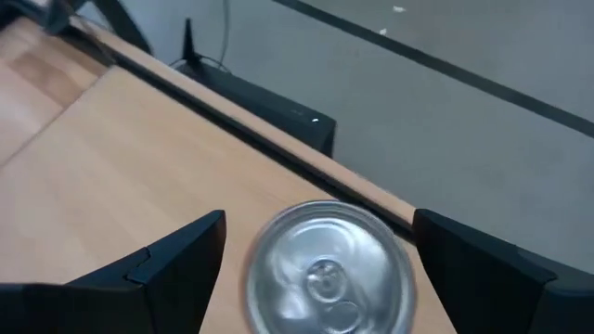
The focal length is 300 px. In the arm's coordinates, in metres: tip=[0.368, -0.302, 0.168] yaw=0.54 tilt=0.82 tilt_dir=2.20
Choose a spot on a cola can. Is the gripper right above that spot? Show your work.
Cola can: pixel (329, 278)
Going straight down, the gripper lands at: (325, 264)
Gap right in the picture ~ 0.002 m
Gap up in the picture ~ -0.010 m
Picture right, in the arm's axes = (cos(yaw), sin(yaw)) = (cos(0.54), sin(0.54)) = (0.858, 0.514)
Picture up, in the arm's axes = (-sin(yaw), cos(yaw)) = (-0.514, 0.858)
Move = gap right * picture right + gap up * picture up = 0.002 * (0.858, 0.514) + (-0.010) * (-0.514, 0.858) = (0.007, -0.008) m
Goal = tip + move = (0.368, -0.302) + (0.007, -0.008) = (0.375, -0.310) m
Length of the move = sqrt(0.007**2 + (-0.008)**2) = 0.011 m
Lined up (within 0.02 m)? 0.011 < 0.02, so yes
